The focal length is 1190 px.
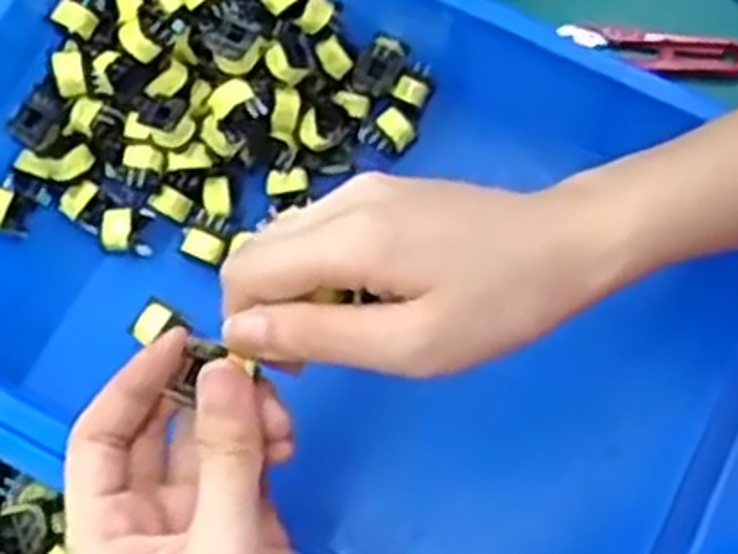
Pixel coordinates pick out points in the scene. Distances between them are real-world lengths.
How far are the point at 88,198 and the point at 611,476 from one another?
26.0 centimetres

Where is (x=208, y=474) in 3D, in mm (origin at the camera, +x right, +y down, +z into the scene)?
(-45, 56, 350)

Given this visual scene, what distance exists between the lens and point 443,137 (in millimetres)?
554

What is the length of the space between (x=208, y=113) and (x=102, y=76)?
4.8 centimetres

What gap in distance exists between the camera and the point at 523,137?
0.547 m

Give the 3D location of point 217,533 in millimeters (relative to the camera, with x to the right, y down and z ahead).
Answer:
(-42, 71, 340)

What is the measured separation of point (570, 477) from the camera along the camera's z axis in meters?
0.524

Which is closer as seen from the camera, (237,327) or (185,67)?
(237,327)

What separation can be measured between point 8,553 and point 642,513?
25.5 centimetres

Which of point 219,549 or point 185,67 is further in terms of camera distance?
point 185,67

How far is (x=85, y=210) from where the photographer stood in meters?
0.534

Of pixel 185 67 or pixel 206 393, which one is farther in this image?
pixel 185 67

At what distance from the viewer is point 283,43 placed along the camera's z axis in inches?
19.77

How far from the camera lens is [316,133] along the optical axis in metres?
0.521

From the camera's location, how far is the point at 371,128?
0.531 meters

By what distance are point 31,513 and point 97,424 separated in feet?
0.319

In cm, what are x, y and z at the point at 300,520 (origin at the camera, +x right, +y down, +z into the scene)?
(-2.8, 10.1, 50.9)

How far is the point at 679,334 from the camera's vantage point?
20.63 inches

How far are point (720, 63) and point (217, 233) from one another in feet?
0.808

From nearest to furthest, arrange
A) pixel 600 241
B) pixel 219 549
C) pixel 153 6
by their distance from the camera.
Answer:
1. pixel 219 549
2. pixel 600 241
3. pixel 153 6

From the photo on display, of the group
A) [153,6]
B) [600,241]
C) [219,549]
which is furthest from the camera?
[153,6]

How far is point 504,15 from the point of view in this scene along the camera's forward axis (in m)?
0.462

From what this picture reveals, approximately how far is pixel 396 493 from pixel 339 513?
2.6 centimetres
